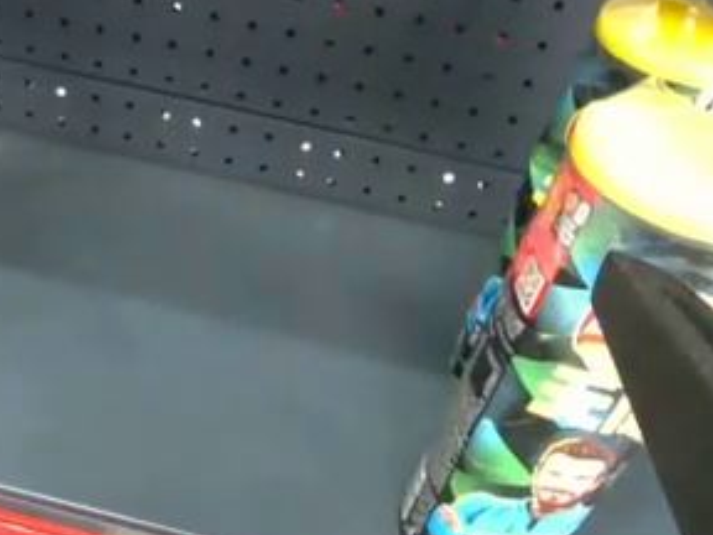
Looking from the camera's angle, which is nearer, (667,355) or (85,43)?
(667,355)

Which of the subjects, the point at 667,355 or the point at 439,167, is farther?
the point at 439,167

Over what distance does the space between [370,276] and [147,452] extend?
20.2 centimetres

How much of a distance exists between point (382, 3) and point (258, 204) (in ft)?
0.495

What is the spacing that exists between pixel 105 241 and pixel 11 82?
0.149m

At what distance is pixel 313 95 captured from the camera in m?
0.544

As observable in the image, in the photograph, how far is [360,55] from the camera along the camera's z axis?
0.526 m

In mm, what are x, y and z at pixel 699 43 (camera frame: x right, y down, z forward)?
(127, -85, 346)

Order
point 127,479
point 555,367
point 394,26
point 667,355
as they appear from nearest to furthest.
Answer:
point 667,355 → point 555,367 → point 127,479 → point 394,26

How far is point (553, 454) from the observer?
11.82 inches

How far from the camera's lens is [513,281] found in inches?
11.51

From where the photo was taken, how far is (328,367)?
0.452 meters

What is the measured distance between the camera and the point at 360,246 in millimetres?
554

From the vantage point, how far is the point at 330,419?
1.382 feet

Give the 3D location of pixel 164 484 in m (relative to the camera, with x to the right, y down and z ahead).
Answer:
(-0.087, 0.098, 0.365)

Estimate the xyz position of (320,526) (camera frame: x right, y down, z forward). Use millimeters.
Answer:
(-16, 115, 368)

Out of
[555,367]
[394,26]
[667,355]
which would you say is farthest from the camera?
[394,26]

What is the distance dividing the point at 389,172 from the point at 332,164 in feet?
0.125

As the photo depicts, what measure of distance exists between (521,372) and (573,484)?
2.01 inches

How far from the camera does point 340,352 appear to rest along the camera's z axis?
1.525ft

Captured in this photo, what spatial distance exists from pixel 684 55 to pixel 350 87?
0.235 metres

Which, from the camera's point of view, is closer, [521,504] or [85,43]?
[521,504]

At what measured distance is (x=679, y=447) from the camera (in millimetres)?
114
